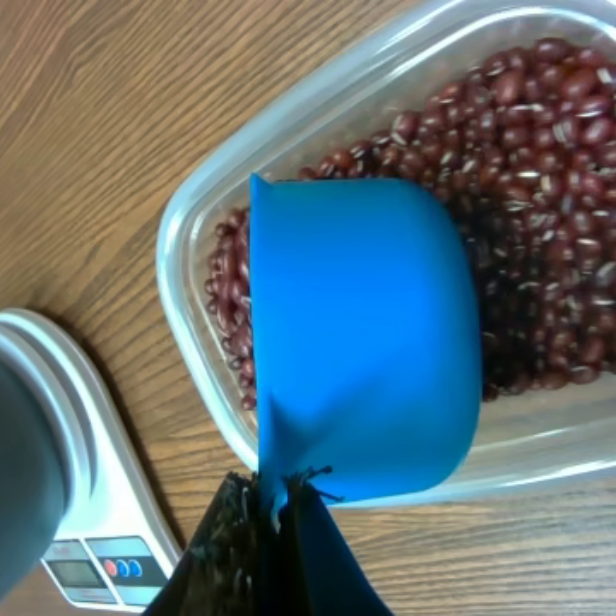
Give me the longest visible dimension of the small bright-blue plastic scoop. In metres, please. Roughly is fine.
0.08
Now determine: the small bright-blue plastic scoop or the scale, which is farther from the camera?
scale
